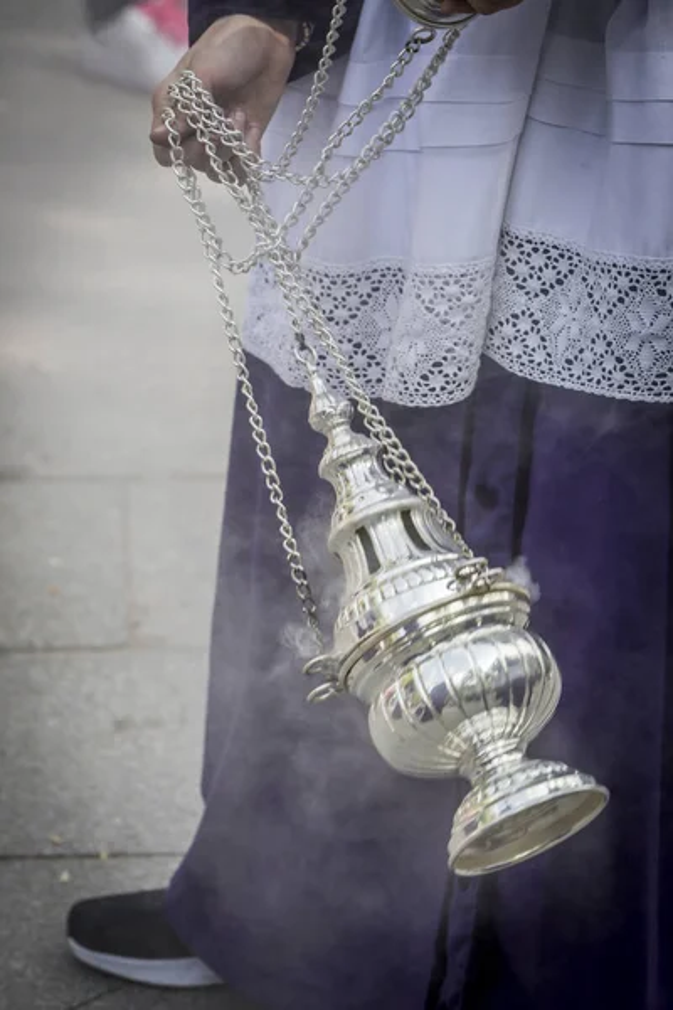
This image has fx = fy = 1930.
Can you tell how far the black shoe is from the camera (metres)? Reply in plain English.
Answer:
The image puts the black shoe at a depth of 1.28m.
